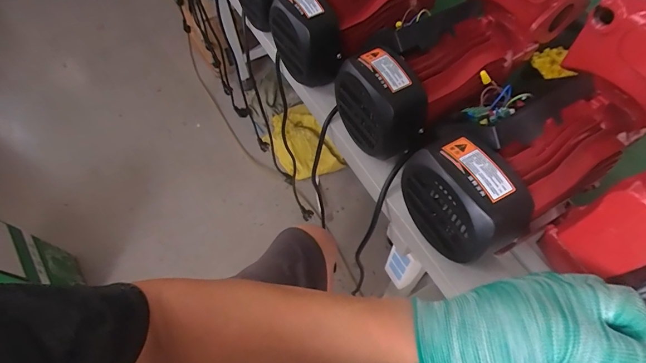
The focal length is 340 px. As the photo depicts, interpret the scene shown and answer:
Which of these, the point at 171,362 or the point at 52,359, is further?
the point at 171,362

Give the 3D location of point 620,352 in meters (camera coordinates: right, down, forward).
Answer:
(0.174, 0.101, 0.200)

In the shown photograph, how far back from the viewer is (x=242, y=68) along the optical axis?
143.4cm

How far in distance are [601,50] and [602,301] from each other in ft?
0.752

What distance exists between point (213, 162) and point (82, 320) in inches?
55.33

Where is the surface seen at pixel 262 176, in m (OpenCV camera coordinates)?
(-0.245, -0.021, 1.368)

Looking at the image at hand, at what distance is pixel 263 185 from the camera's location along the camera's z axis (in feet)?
4.347

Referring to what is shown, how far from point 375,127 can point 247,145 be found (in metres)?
1.103

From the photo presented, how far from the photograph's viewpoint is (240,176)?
4.524ft

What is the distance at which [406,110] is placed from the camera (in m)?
0.362

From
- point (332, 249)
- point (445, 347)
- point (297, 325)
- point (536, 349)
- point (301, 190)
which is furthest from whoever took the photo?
point (301, 190)

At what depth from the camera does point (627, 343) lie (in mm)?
204

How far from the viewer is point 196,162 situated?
5.206 ft

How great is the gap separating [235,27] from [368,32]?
34.49 inches

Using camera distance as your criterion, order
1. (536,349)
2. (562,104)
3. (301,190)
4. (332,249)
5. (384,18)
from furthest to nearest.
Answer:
1. (301,190)
2. (332,249)
3. (384,18)
4. (562,104)
5. (536,349)

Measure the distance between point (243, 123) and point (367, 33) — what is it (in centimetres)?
97.3

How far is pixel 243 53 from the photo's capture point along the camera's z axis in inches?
54.51

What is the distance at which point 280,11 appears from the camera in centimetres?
44.4

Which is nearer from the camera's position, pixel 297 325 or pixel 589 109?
pixel 297 325

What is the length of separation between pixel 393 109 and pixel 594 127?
188 millimetres

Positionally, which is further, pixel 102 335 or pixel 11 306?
pixel 102 335

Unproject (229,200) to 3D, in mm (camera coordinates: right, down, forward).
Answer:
(-347, 69, 1260)

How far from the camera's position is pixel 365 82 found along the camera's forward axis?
0.368 m
